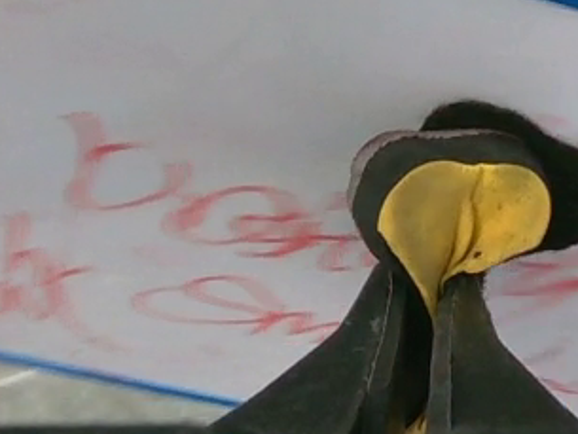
<question>Camera-to-point (387, 410) range?</question>
<answer>8.3 centimeters.</answer>
<question>Need the closer of point (395, 281) and point (495, 421) to the camera.</question>
<answer>Point (495, 421).</answer>
<question>What's the camera's distance to point (434, 419)?</question>
<answer>8.0 centimeters.</answer>
<question>Work out how far point (451, 209) is from the camera's viewpoint.</question>
<answer>13.1 centimeters.</answer>
<question>Given 30 centimeters, is point (561, 188) nearer the camera than that? (Y/N)</question>
<answer>Y.</answer>
<question>Tell me how far into the scene point (516, 421) sits, measured from the camera.</question>
<answer>7.8 centimeters.</answer>
<question>need distance point (451, 209) to point (495, 421)</question>
<answer>5.7 centimeters.</answer>
<question>Report the point-to-point distance between point (516, 421) and point (387, 410).</question>
<answer>1.3 centimeters.</answer>
